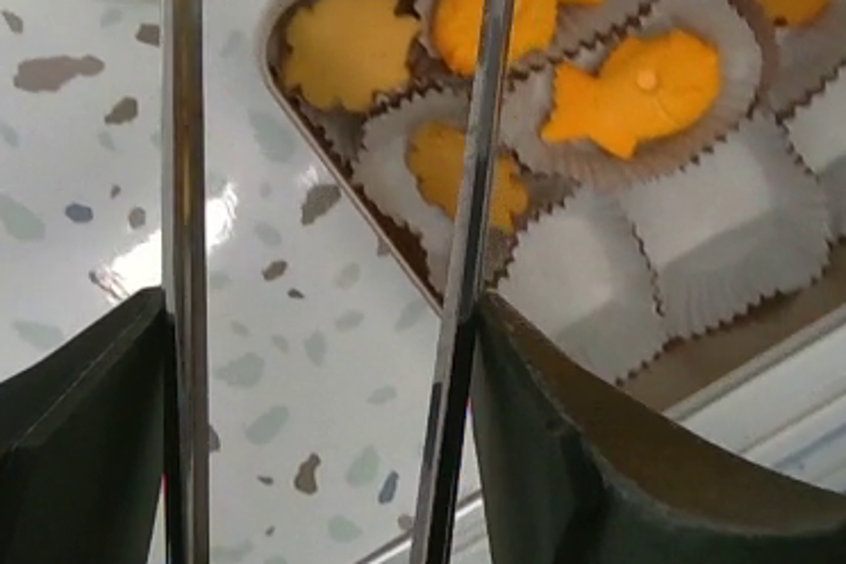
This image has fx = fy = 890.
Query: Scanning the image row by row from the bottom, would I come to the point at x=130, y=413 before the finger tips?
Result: yes
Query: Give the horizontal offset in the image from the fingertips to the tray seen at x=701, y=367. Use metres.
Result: right 0.122 metres
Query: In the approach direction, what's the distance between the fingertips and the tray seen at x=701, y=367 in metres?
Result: about 0.067 metres
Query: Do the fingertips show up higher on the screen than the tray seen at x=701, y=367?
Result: yes
